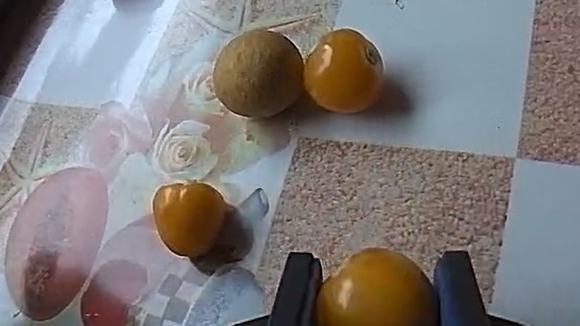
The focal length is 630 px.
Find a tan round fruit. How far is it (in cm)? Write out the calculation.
Location: (256, 67)
Opposite edges: (212, 74), (303, 74)
Size in pixels = 303 - 212 = 91 px
Actual size ~ 2.6 cm
Distance = focal length * actual size / size in pixels = 630 * 2.6 / 91 = 18.0 cm
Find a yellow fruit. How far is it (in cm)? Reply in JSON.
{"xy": [375, 305], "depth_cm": 10.5}
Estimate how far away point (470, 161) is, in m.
0.166
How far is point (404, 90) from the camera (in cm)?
18.3
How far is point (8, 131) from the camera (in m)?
0.208
